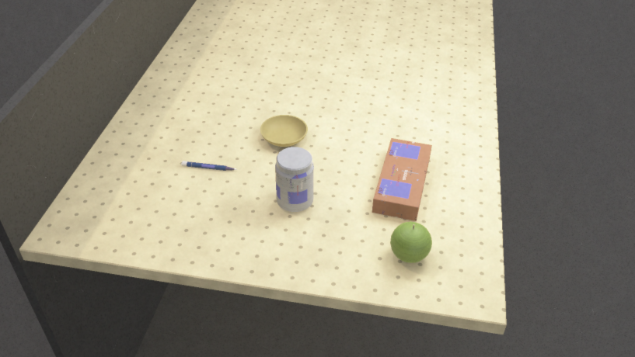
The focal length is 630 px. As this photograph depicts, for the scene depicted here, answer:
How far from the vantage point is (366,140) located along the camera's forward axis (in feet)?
4.480

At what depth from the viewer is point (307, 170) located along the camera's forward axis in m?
1.142

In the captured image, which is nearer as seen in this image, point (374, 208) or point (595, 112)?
point (374, 208)

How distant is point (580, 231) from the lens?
6.877ft

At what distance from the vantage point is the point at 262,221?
46.59 inches

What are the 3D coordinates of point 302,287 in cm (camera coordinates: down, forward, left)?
(18.4, 107.0, 2.5)

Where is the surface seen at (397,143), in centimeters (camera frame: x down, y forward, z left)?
(-7.3, 130.2, -16.5)

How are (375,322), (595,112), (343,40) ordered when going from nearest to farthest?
1. (343,40)
2. (375,322)
3. (595,112)

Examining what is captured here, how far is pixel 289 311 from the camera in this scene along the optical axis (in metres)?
1.846

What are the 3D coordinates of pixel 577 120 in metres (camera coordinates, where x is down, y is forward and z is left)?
(-0.235, 2.554, -1.055)

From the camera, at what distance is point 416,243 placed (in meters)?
1.069

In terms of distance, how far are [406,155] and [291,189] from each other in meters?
0.263

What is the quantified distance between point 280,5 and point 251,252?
0.935 meters

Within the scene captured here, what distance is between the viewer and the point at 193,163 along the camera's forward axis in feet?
4.226

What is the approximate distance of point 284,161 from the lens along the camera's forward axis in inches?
45.03

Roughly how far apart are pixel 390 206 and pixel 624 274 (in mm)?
1162

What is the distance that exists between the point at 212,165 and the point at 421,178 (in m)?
0.419

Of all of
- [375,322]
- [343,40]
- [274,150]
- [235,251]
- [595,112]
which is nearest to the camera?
[235,251]

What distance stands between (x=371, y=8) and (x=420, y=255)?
37.85 inches

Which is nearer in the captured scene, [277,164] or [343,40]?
[277,164]

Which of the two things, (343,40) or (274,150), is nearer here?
(274,150)

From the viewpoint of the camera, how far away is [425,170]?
124.0cm

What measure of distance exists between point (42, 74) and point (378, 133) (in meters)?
0.678
